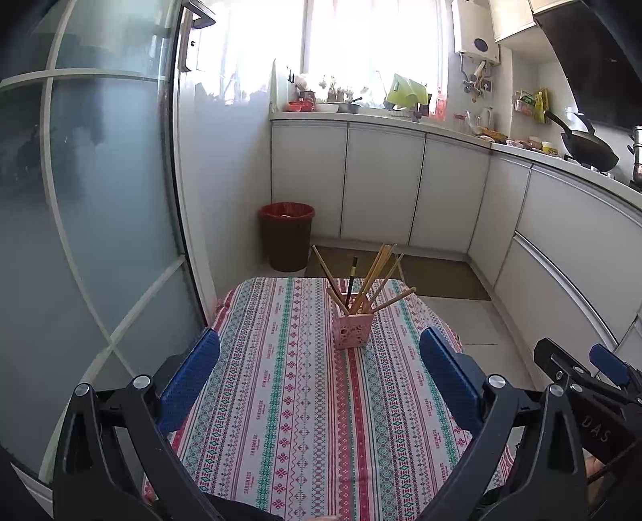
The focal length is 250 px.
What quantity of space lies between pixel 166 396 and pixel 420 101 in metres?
1.731

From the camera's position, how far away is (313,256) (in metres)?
1.408

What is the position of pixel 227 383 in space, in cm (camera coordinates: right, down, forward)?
(-18.6, 24.0, 42.5)

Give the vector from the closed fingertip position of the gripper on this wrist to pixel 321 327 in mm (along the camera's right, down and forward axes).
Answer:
(1, 122, 451)

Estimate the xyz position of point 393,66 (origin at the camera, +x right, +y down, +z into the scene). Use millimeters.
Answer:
(539, -1465, 1363)

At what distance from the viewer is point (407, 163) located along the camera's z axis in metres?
1.167

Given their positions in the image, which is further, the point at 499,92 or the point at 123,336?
the point at 499,92

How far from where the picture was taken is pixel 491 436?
0.041 meters

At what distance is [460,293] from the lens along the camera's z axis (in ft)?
3.767

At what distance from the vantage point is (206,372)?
8.9 cm

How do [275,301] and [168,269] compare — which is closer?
[168,269]

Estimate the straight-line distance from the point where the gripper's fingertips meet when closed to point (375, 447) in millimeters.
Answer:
352

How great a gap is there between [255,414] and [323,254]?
1101 mm

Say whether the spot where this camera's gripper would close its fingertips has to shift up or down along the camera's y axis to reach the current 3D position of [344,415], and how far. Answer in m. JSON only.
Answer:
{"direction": "down", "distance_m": 0.241}

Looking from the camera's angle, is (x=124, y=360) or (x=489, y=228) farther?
(x=489, y=228)

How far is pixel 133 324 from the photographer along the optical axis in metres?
0.317

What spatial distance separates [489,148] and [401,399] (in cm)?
132.0

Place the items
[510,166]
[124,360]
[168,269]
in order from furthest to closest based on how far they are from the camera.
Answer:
[510,166] > [168,269] > [124,360]

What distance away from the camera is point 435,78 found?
52.65 inches

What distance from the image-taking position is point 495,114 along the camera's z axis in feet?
4.069

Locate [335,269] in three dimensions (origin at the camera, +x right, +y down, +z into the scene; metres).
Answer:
(0.072, 0.039, 1.289)

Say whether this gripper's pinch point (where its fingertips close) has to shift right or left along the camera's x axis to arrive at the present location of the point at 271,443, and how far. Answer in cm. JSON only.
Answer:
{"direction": "left", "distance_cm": 8.3}

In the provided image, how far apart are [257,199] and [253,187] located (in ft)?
0.254

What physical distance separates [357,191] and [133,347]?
1.217m

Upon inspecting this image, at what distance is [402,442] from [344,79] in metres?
2.016

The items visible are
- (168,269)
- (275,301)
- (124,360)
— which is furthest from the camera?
(275,301)

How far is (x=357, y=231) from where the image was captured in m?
1.408
